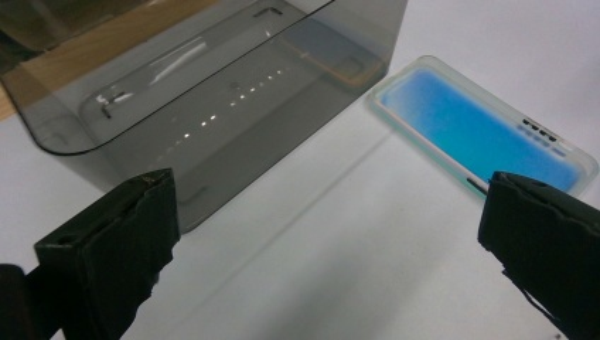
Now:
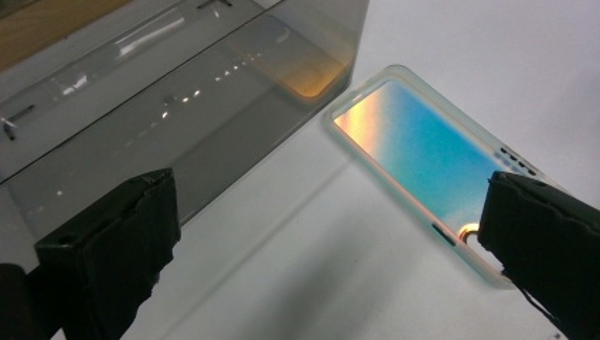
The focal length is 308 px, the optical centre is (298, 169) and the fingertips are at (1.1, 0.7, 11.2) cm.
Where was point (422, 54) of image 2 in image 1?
[449, 47]
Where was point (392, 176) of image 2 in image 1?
[431, 142]
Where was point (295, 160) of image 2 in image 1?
[344, 132]
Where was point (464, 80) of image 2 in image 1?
[487, 67]
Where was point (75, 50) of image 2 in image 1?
[155, 49]
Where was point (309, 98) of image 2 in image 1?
[352, 84]
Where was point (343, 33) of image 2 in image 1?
[380, 33]
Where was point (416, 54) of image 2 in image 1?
[444, 47]
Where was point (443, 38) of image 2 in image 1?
[467, 34]
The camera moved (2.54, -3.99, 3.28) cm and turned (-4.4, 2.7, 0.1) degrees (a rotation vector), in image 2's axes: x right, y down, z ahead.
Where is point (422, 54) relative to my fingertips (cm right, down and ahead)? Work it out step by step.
Same point in image 1: (449, 47)
Lens distortion: small
With the camera's turn undone = (449, 47) rotated by (4.4, -2.7, -0.1) degrees = (436, 22)
Shift in y = 22 - 54 = -32 px
Pixels from centre = 22 - 169 = -147 px
Depth = (focal length * move down - pixels from centre * move ahead) / shift = (308 * (-3.99) - (-147) * 3.28) / (-32) = (-1228.92 - (-482.16)) / (-32) = -746.76 / (-32) = 23.3 cm
Right of the camera = (x - centre x) * depth / focal length = (422 - 298) * 23.3 / 308 = 9.4 cm
Down from the camera = (y - centre y) * depth / focal length = (54 - 169) * 23.3 / 308 = -8.7 cm
Offset = (right, down, depth) - fingertips = (9.4, -8.7, 23.3) - (1.1, 0.7, 11.2) = (8.3, -9.4, 12.1) cm
Would closing now pinch that exact spot? no
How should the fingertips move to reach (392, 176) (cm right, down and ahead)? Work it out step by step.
Same point in image 1: (431, 142)
Lens distortion: small
With the camera's turn undone = (431, 142) rotated by (4.4, -2.7, -0.1) degrees = (415, 118)
Shift in y = 118 - 176 = -58 px
Pixels from centre = 118 - 169 = -51 px
Depth = (focal length * move down - pixels from centre * move ahead) / shift = (308 * (-3.99) - (-51) * 3.28) / (-58) = (-1228.92 - (-167.28)) / (-58) = -1061.64 / (-58) = 18.3 cm
Right of the camera = (x - centre x) * depth / focal length = (392 - 298) * 18.3 / 308 = 5.6 cm
Down from the camera = (y - centre y) * depth / focal length = (176 - 169) * 18.3 / 308 = 0.4 cm
Offset = (right, down, depth) - fingertips = (5.6, 0.4, 18.3) - (1.1, 0.7, 11.2) = (4.5, -0.3, 7.1) cm
Would closing now pinch that exact spot? no
